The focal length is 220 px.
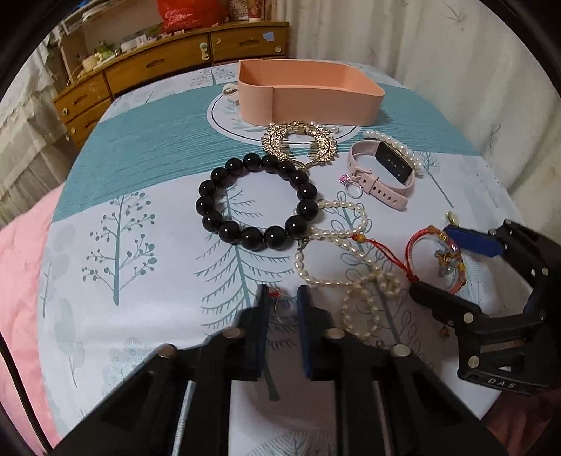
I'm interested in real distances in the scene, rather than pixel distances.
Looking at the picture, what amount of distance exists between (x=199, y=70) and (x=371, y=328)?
1.709 feet

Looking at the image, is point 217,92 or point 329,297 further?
point 217,92

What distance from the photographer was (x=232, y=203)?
0.528ft

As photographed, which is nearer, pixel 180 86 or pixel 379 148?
pixel 379 148

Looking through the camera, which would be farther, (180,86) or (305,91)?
(180,86)

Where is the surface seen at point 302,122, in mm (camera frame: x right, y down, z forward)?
(26, -128, 214)

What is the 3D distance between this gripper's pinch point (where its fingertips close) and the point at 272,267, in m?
0.018

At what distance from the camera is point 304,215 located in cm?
14.4

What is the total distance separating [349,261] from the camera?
0.460ft

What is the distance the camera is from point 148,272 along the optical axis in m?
0.132

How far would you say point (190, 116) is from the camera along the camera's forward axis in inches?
9.05

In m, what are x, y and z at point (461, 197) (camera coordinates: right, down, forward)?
(0.210, -0.046, 0.178)

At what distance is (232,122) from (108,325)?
9.24 inches

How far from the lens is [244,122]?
0.217 metres

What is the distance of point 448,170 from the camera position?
0.199 meters

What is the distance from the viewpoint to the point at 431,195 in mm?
174

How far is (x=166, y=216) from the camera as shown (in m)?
0.155

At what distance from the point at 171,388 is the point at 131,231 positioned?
5.60 inches

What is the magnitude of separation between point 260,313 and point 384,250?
104 millimetres

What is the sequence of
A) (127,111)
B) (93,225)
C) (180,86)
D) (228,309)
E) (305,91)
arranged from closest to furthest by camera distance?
(228,309) → (93,225) → (305,91) → (127,111) → (180,86)

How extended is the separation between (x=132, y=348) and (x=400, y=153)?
26.6cm

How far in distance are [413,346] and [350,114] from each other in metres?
0.235

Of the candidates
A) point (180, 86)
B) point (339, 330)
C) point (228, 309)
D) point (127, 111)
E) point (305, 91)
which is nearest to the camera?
point (339, 330)

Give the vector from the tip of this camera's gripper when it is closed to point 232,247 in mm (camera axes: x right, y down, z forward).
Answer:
(-31, -28, 13)

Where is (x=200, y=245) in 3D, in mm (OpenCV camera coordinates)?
(-55, 5, 144)

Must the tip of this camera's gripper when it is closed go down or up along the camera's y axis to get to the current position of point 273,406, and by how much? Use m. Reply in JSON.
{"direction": "down", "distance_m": 0.062}

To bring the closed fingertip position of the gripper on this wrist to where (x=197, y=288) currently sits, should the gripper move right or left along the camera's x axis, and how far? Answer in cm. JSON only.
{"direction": "left", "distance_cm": 5.2}
